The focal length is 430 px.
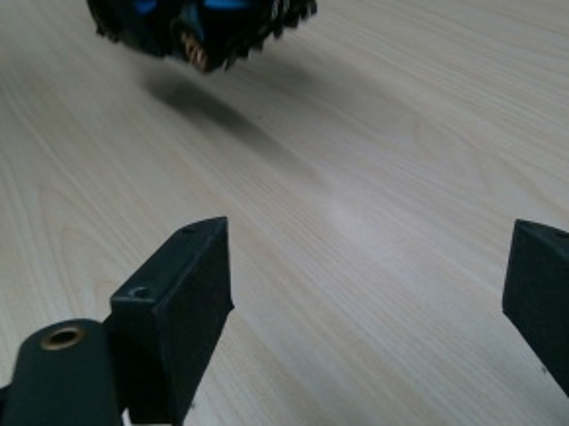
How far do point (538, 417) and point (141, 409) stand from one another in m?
0.13

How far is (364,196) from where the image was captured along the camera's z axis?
207 millimetres

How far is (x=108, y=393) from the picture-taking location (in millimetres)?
55

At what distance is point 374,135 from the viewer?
23.6 centimetres

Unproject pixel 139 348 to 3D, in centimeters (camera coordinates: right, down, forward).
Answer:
(-2.3, 2.1, 6.9)

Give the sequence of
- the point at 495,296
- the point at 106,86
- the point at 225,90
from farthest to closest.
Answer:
the point at 106,86 → the point at 225,90 → the point at 495,296

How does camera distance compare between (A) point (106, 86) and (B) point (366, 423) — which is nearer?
(B) point (366, 423)

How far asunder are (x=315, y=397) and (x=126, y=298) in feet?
0.33

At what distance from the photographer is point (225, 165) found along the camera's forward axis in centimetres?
23.7

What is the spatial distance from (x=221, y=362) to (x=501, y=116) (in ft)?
0.65

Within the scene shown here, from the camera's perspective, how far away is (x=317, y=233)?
196mm

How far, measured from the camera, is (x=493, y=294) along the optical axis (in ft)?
0.53

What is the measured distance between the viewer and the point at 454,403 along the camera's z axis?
13.9 cm

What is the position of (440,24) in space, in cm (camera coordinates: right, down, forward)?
(12.0, -14.5, 31.4)

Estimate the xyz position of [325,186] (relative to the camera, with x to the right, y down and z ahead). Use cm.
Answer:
(2.1, -1.3, 21.5)

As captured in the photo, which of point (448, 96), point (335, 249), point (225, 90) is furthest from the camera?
point (225, 90)

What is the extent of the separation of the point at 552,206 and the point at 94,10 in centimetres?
23.8

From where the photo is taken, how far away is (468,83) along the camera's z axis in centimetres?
25.9

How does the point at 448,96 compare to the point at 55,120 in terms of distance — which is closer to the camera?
the point at 448,96

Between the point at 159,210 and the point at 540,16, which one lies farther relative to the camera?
the point at 540,16

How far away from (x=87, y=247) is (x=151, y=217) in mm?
32

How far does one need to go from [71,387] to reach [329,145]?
0.643 feet

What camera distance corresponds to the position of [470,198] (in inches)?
7.74
